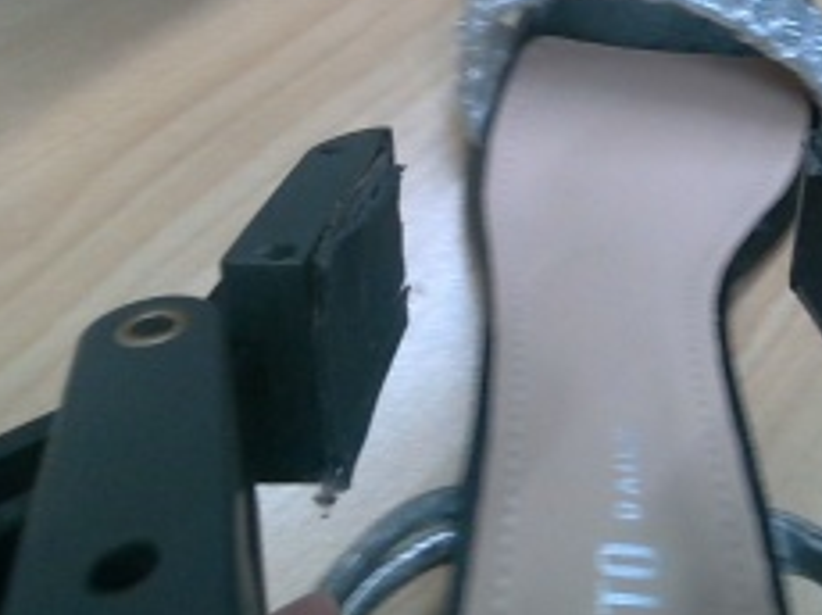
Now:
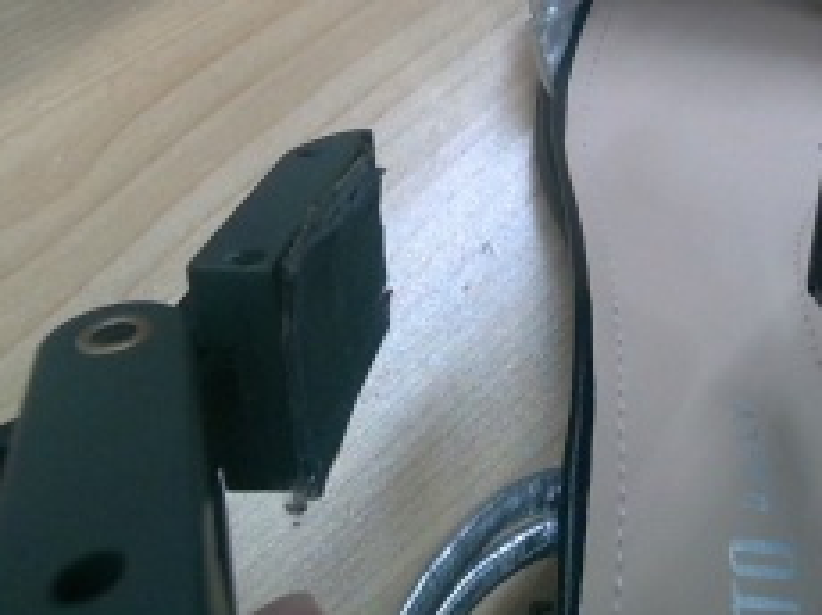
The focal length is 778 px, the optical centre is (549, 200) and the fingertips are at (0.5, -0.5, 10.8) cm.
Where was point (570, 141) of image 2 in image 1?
[492, 190]
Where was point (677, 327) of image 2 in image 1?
[572, 357]
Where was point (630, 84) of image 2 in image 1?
[550, 136]
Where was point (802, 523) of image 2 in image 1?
[670, 529]
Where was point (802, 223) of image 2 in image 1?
[702, 259]
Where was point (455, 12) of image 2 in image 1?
[395, 71]
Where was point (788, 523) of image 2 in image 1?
[657, 529]
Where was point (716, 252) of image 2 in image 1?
[616, 289]
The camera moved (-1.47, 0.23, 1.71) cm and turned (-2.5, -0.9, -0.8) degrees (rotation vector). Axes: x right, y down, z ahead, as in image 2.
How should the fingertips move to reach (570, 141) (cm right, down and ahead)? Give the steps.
In image 1: (492, 190)
Lens distortion: small
Without the rotation = (492, 190) rotated by (2.5, 0.9, 0.8) degrees = (505, 155)
Disparity in x = 505 − 570 = -65 px
Pixels from centre = 505 − 549 = -44 px
Depth = (focal length × move right − pixels from centre × move ahead) ÷ disparity = (778 × (-1.47) − (-44) × 1.71) ÷ (-65) = (-1143.66 − (-75.24)) ÷ (-65) = -1068.42 ÷ (-65) = 16.4 cm
Right of the camera = (x − centre x) × depth ÷ focal length = (570 − 549) × 16.4 ÷ 778 = 0.4 cm
Down from the camera = (y − centre y) × depth ÷ focal length = (141 − 200) × 16.4 ÷ 778 = -1.2 cm
From the fingertips = (right, down, depth) − fingertips = (0.4, -1.2, 16.4) − (0.5, -0.5, 10.8) = (-0.1, -0.7, 5.6) cm
Is that point where the fingertips would close? no
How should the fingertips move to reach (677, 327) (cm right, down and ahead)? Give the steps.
In image 1: (572, 357)
Lens distortion: small
Without the rotation = (572, 357) rotated by (2.5, 0.9, 0.8) degrees = (582, 322)
Disparity in x = 582 − 677 = -95 px
Pixels from centre = 582 − 549 = 33 px
Depth = (focal length × move right − pixels from centre × move ahead) ÷ disparity = (778 × (-1.47) − 33 × 1.71) ÷ (-95) = (-1143.66 − 56.43) ÷ (-95) = -1200.09 ÷ (-95) = 12.6 cm
Right of the camera = (x − centre x) × depth ÷ focal length = (677 − 549) × 12.6 ÷ 778 = 2.1 cm
Down from the camera = (y − centre y) × depth ÷ focal length = (327 − 200) × 12.6 ÷ 778 = 2.1 cm
From the fingertips = (right, down, depth) − fingertips = (2.1, 2.1, 12.6) − (0.5, -0.5, 10.8) = (1.6, 2.6, 1.8) cm
Is that point where the fingertips would close? no
